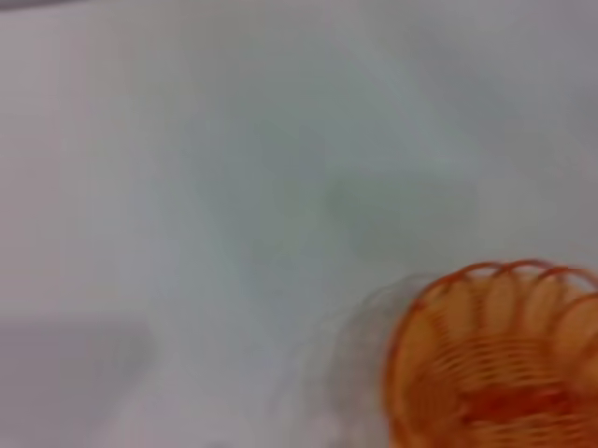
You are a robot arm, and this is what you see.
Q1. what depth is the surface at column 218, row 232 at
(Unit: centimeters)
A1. 31.9 centimeters

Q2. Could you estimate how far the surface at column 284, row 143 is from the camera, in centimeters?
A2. 36.0 centimeters

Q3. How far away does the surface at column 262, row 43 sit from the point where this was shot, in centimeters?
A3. 39.3 centimeters

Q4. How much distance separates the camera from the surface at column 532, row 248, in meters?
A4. 0.383 meters

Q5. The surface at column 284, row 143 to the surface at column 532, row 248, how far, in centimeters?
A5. 18.0 centimeters

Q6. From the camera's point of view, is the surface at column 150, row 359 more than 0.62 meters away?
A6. No

